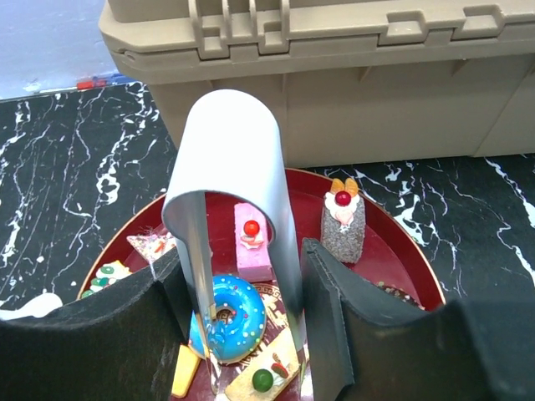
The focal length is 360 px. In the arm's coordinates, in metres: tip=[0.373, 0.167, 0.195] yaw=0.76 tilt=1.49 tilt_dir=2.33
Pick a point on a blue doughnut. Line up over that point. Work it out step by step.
Blue doughnut: at (233, 336)
Where the gripper would land: (248, 247)
Gap right in the image ≈ -0.028 m
Gap up in the image ≈ 0.005 m (as if seen from straight overhead; perspective puts the point's pixel below the landing spot)
Image right, in the arm's axes = (cos(yaw), sin(yaw)) = (cos(0.76), sin(0.76)) = (0.725, 0.689)
Image up, in the arm's axes = (-sin(yaw), cos(yaw)) = (-0.689, 0.725)
Move = gap right * image right + gap up * image up = -0.028 * (0.725, 0.689) + 0.005 * (-0.689, 0.725) = (-0.024, -0.016) m
New position = tip + move = (0.373, 0.167) + (-0.024, -0.016) = (0.349, 0.151) m
Distance to move = sqrt((-0.024)^2 + (-0.016)^2) = 0.029 m
Already lined up (within 0.02 m)? 0.029 >= 0.02, so no
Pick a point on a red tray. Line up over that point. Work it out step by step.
Red tray: at (393, 265)
Where the gripper would land: (248, 247)
Gap right in the image ≈ 0.111 m
Gap up in the image ≈ 0.071 m (as if seen from straight overhead; perspective puts the point's pixel below the landing spot)
Image right, in the arm's axes = (cos(yaw), sin(yaw)) = (cos(0.76), sin(0.76)) = (0.725, 0.689)
Image up, in the arm's axes = (-sin(yaw), cos(yaw)) = (-0.689, 0.725)
Move = gap right * image right + gap up * image up = 0.111 * (0.725, 0.689) + 0.071 * (-0.689, 0.725) = (0.032, 0.128) m
New position = tip + move = (0.373, 0.167) + (0.032, 0.128) = (0.405, 0.295) m
Distance to move = sqrt(0.032^2 + 0.128^2) = 0.132 m
Already lined up (within 0.02 m)? 0.132 >= 0.02, so no
